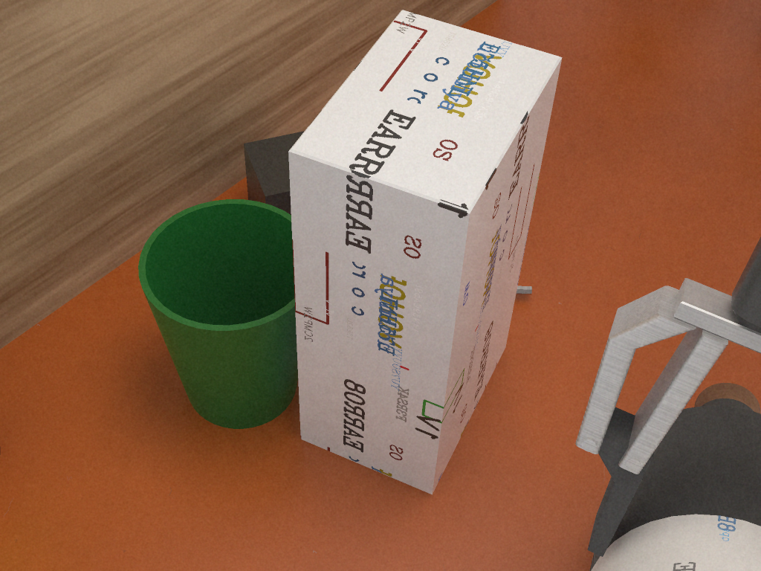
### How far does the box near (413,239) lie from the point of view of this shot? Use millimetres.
375 mm, roughly.

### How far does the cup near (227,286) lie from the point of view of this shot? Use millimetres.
518 mm, roughly.

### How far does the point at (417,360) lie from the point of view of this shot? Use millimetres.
424 mm, roughly.

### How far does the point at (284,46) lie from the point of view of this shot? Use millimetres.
592 mm, roughly.

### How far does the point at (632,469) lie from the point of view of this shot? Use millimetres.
339 mm, roughly.

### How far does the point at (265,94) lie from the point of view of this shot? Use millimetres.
602 mm, roughly.

